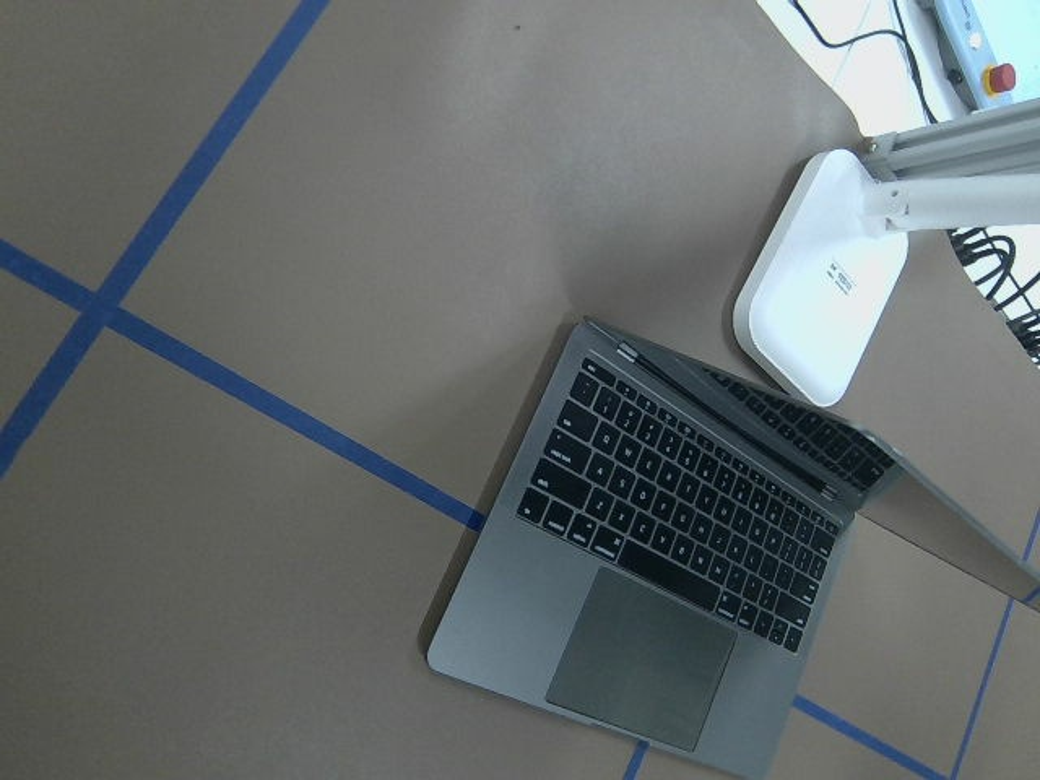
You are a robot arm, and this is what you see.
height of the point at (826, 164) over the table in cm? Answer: 1.7
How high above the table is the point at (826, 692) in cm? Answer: 0.0
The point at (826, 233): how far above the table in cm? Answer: 1.9
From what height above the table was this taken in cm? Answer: 36.4
